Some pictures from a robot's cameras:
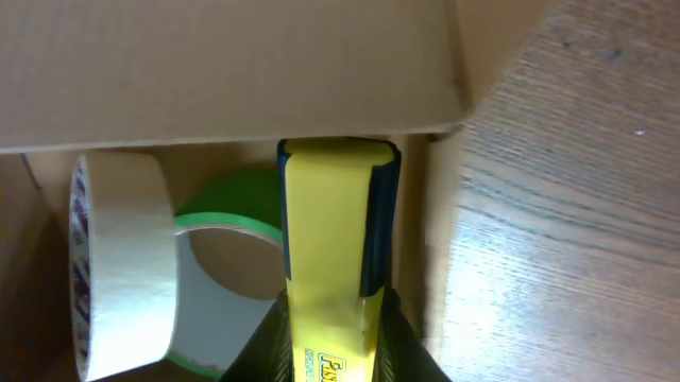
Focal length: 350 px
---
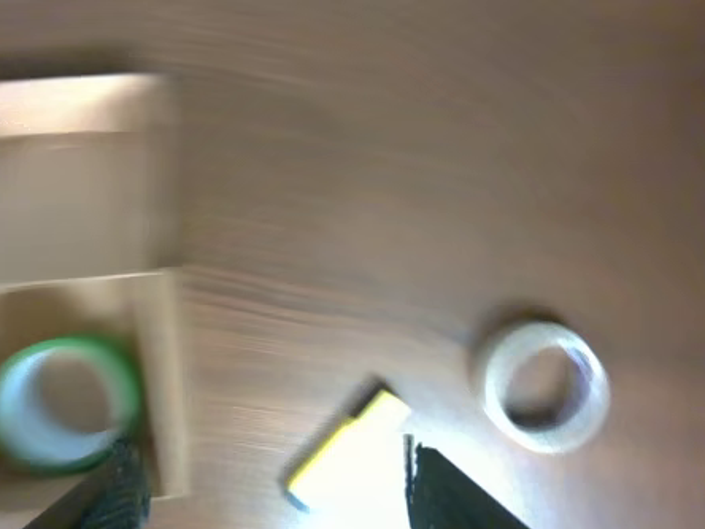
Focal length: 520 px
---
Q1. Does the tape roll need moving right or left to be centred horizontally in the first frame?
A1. right

